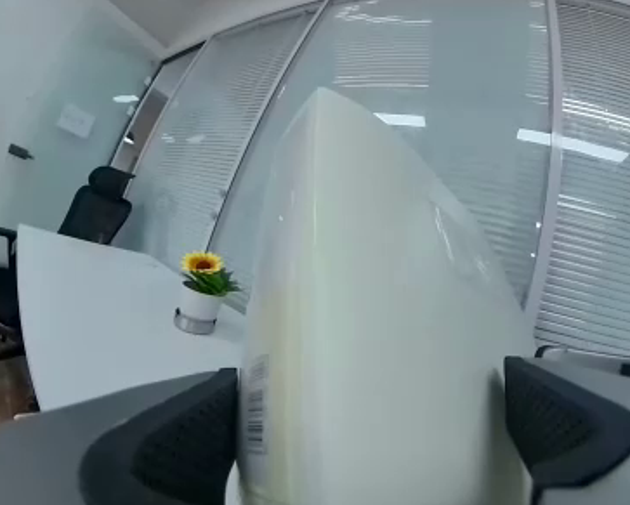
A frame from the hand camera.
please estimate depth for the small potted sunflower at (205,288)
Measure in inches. 23.3 in
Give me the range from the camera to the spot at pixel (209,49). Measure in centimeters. 149.0 cm
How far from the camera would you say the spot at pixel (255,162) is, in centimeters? 98.9 cm
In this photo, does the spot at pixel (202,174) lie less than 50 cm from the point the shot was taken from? No
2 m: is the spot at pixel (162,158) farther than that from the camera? No
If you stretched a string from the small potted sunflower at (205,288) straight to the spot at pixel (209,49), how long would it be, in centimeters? 178.1 cm
